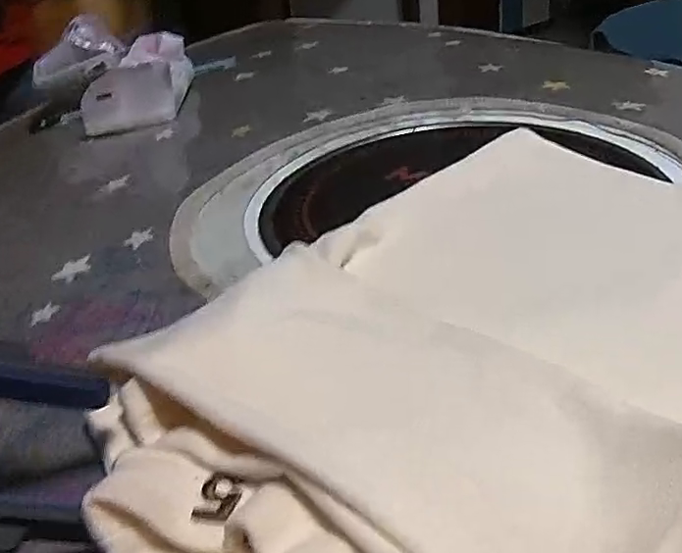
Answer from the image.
The range from the camera to the surface at x=354, y=509 is 19.4 centimeters.
The range from the camera to the surface at x=560, y=8 is 360.5 centimeters.
The range from the camera to the surface at x=469, y=425 is 21.8 centimeters.
